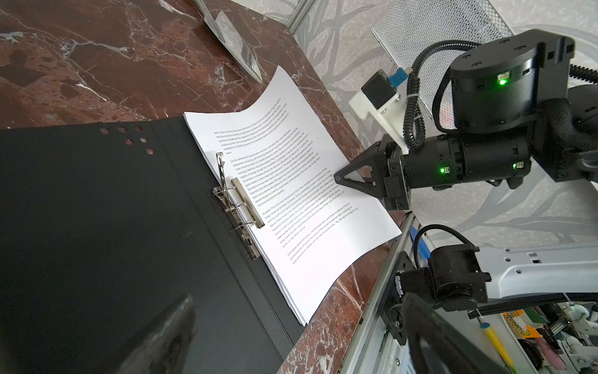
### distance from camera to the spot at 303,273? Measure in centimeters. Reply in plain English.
It's 29.8 cm away.

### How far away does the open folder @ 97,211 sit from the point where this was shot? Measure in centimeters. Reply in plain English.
Roughly 18.8 cm.

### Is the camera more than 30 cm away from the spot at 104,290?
No.

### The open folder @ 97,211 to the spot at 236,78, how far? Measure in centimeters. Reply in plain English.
Somewhere around 31.2 cm.

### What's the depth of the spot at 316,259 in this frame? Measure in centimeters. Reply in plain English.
Looks like 32.6 cm.

